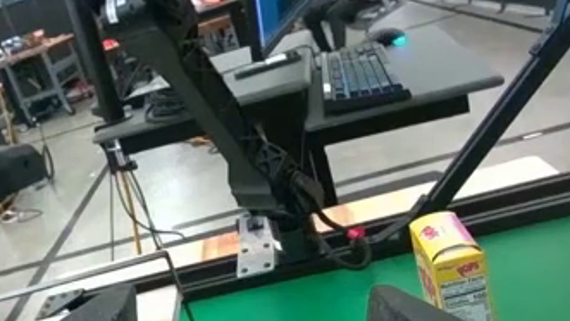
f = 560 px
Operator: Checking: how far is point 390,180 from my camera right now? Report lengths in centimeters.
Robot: 283.5
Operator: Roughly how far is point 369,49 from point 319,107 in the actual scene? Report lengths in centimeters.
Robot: 36.4
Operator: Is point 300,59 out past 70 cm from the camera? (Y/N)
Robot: Y
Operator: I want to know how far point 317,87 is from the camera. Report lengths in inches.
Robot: 49.9
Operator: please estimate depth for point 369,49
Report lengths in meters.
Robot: 1.438
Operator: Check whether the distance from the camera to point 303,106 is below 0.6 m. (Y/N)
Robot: N
